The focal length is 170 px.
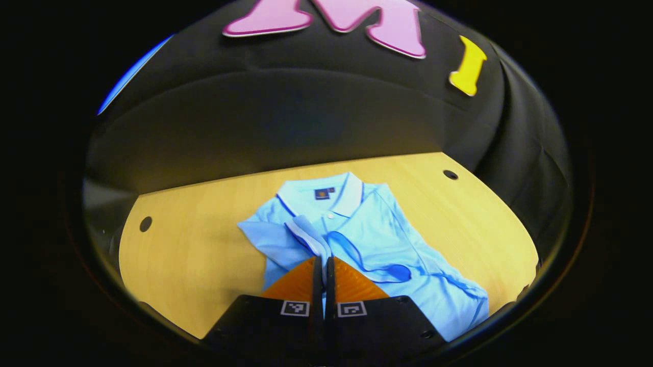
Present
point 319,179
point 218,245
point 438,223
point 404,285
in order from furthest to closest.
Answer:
point 319,179
point 438,223
point 218,245
point 404,285

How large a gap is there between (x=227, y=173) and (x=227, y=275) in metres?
0.246

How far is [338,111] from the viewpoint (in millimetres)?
271

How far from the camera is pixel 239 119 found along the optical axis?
0.230 meters

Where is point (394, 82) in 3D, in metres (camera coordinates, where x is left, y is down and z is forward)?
(-0.133, -0.232, 0.238)

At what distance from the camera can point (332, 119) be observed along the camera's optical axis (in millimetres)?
284

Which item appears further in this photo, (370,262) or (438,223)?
(438,223)

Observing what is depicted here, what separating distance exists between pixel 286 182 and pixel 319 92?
206 mm

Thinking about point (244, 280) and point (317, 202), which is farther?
point (317, 202)

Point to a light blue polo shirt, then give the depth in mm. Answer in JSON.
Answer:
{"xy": [387, 230], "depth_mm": 235}

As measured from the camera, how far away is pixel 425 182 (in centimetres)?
35.1

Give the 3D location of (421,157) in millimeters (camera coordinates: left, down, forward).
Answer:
(-301, -105, 445)

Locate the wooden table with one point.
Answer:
(194, 255)

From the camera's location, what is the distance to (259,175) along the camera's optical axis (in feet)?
1.140

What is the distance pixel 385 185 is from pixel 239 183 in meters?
0.313

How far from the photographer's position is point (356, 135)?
33.5 cm

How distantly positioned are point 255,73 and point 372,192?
31.1 centimetres

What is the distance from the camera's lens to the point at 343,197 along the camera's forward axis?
11.70 inches

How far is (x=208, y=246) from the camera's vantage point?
0.653 ft
